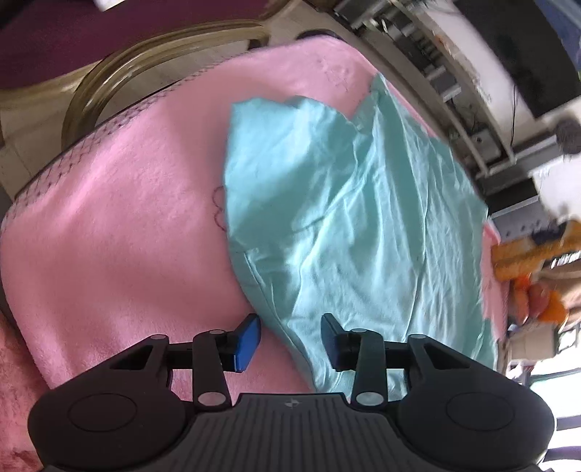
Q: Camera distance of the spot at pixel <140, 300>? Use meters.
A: 0.124 m.
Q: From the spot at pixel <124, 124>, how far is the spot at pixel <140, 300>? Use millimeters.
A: My estimate is 118 mm.
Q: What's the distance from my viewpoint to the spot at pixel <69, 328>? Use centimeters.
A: The camera is 9.7 cm from the spot at pixel <69, 328>.
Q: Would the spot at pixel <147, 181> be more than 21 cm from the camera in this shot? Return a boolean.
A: False
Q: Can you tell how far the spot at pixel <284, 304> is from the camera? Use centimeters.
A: About 16.2 cm from the camera.
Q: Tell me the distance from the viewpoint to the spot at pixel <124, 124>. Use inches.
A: I'd estimate 5.5 in.
